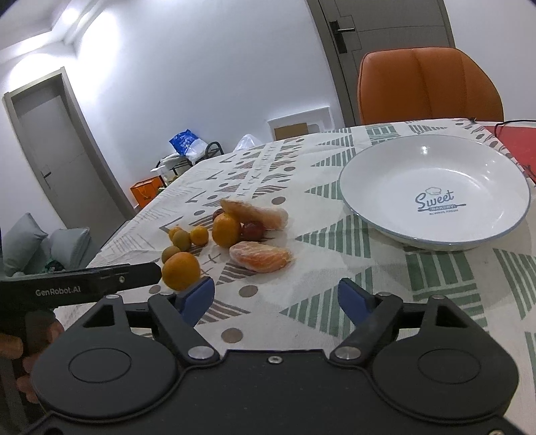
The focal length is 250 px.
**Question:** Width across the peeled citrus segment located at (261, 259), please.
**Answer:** ~1.1 inches

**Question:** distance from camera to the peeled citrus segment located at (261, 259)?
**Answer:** ~8.8 inches

